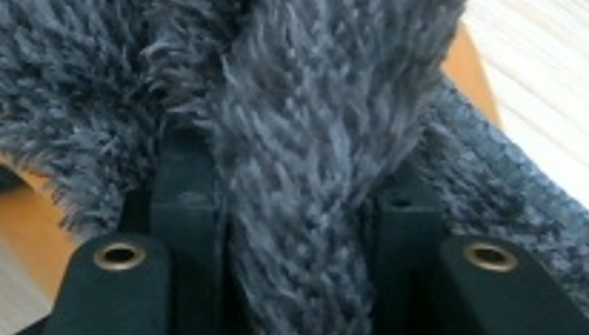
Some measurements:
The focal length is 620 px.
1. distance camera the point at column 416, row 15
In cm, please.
7.7
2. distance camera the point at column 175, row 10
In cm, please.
8.1
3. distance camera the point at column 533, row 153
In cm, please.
24.1
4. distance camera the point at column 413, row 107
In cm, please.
8.2
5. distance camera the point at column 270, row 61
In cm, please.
7.9
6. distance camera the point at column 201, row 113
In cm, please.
8.7
